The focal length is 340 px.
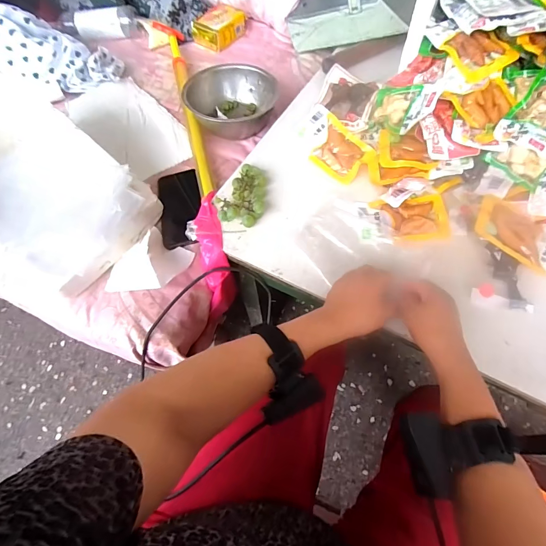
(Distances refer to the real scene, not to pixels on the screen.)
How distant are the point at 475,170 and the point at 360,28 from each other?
42.4cm

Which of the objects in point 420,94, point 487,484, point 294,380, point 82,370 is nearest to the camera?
point 487,484

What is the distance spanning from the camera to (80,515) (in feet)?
0.61

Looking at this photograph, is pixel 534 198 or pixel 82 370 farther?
pixel 82 370

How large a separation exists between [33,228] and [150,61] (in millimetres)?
584

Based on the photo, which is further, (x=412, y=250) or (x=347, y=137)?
(x=347, y=137)

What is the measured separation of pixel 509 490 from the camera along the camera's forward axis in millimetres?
270

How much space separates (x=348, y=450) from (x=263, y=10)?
3.536 ft

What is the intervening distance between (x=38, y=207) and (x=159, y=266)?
0.597ft

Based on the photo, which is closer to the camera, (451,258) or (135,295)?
(451,258)

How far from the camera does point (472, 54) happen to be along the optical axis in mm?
505

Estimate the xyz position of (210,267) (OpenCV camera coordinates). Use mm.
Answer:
(-93, -8, 521)

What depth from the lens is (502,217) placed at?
455 millimetres

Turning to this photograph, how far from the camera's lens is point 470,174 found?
1.642ft

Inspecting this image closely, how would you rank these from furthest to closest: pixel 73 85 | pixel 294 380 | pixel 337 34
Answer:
1. pixel 73 85
2. pixel 337 34
3. pixel 294 380

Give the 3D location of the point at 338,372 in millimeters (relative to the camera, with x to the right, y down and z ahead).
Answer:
(96, 145, 496)

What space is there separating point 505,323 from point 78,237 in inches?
23.36

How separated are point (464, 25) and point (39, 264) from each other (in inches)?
28.67

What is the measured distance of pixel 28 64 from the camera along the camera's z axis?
2.616ft

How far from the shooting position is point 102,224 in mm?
500

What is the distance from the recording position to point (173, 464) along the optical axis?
0.895 ft

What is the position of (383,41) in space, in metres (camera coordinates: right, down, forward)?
(0.232, -0.485, 0.704)

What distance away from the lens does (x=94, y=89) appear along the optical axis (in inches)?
30.73
